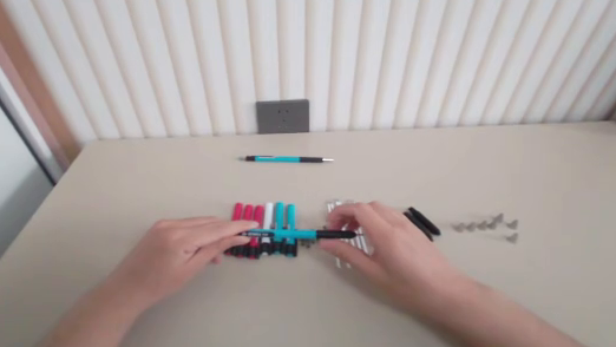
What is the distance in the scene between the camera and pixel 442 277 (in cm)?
38.1

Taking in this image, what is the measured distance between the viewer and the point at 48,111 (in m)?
0.56

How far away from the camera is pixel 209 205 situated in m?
0.53

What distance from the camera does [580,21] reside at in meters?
0.52

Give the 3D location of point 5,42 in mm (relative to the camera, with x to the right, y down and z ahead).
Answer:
(-410, -224, 432)

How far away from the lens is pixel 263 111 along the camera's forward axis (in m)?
0.60

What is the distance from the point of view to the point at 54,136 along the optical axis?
0.62 meters

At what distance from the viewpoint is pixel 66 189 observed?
0.52 meters

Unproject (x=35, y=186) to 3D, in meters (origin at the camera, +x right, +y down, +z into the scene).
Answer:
(-0.443, 0.027, 0.617)

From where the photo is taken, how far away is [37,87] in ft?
1.69

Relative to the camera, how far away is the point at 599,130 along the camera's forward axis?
0.72m
